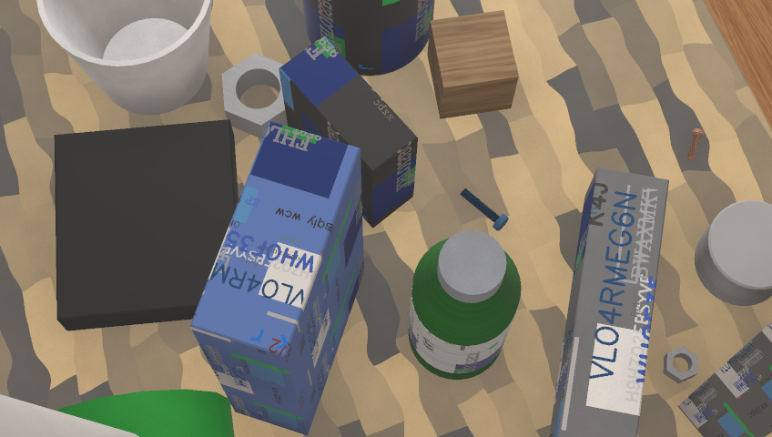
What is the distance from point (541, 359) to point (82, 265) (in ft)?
0.805

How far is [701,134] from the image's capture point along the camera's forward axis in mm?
715

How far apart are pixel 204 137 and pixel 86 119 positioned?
0.078 metres

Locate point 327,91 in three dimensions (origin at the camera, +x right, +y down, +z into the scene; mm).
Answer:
(-29, -63, 636)

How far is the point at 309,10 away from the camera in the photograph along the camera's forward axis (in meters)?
0.692

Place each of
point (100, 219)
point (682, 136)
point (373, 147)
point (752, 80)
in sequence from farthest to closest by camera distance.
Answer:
point (752, 80) → point (682, 136) → point (100, 219) → point (373, 147)

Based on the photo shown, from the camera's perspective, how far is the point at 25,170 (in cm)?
71.0

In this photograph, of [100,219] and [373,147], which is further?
[100,219]

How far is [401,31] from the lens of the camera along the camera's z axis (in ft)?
2.249

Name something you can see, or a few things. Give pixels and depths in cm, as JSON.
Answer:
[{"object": "cup", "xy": [136, 39], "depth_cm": 73.3}, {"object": "bottle", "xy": [462, 305], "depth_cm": 57.6}]

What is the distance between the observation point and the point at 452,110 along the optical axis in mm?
714

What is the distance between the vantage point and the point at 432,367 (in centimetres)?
66.1

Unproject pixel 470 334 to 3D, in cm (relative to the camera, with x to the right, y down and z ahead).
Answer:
(3.9, 5.3, 58.9)

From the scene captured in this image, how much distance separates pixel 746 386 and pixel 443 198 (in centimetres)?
20.5

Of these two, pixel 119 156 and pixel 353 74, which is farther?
pixel 119 156

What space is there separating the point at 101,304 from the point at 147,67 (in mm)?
124

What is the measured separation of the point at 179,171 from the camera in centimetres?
68.4

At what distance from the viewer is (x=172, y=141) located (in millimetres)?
690
